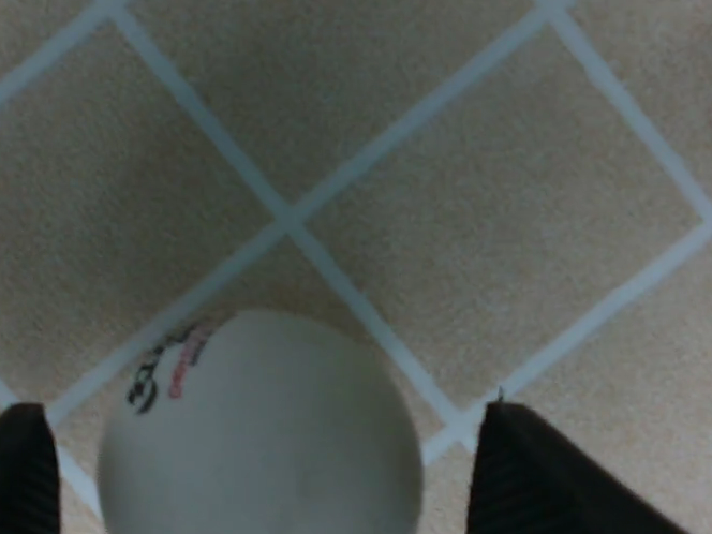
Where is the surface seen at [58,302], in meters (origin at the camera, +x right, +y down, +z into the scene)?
(-0.042, 0.005, 0.132)

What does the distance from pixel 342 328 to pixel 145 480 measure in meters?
0.04

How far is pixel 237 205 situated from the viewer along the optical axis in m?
0.14

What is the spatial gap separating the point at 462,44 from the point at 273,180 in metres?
0.03

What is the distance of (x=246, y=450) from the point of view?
10.5 cm

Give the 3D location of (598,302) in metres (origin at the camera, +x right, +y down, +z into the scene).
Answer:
(0.035, 0.005, 0.146)

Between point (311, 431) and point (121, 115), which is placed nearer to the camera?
point (311, 431)

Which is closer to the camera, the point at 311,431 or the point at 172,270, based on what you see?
the point at 311,431

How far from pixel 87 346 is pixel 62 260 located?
0.042 feet

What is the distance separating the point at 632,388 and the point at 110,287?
0.08 meters

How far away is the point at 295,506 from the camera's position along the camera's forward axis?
0.10m

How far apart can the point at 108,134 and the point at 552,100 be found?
63mm

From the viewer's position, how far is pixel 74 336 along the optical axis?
0.13 m

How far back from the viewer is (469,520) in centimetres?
11.8

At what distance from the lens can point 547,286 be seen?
0.14m

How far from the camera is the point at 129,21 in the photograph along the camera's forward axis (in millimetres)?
130

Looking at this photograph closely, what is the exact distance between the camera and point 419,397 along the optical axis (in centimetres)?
14.3

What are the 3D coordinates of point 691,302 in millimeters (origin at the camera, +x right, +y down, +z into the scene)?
(48, 5, 148)

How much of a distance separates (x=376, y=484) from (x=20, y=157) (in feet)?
0.21

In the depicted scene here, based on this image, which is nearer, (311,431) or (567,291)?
(311,431)

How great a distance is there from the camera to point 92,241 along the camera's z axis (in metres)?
0.13
